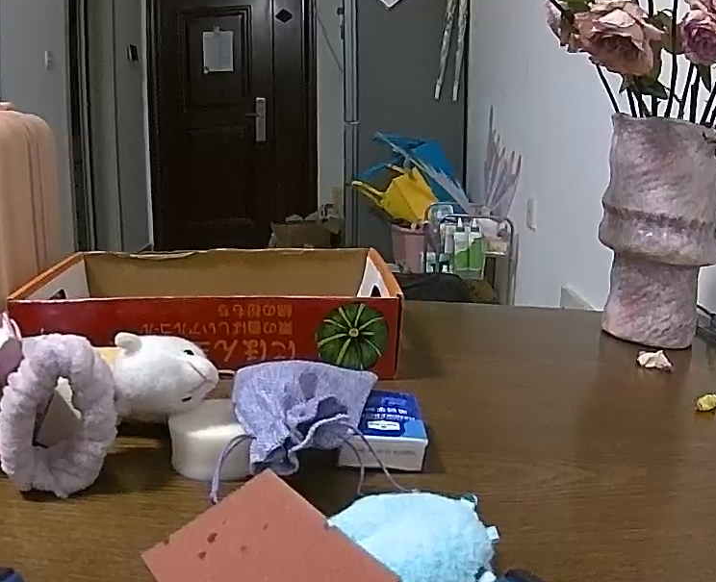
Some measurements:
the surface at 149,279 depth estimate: 76.3 cm
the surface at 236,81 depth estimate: 477.0 cm
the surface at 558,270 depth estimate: 179.7 cm
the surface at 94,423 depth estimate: 37.2 cm
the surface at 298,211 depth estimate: 501.3 cm
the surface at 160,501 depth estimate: 37.5 cm
